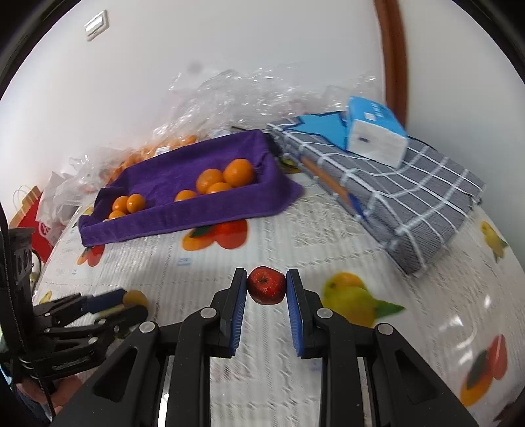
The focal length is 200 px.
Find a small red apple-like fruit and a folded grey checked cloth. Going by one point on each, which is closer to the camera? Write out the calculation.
Small red apple-like fruit: pixel (266, 286), depth ≈ 11.2 cm
Folded grey checked cloth: pixel (410, 210), depth ≈ 16.8 cm
Compare the depths: 11.2 < 16.8
Closer: small red apple-like fruit
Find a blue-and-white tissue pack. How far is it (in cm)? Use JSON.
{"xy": [374, 135], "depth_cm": 23.4}
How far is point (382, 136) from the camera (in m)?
0.230
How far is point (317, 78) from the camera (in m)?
0.422
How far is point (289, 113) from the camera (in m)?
0.408
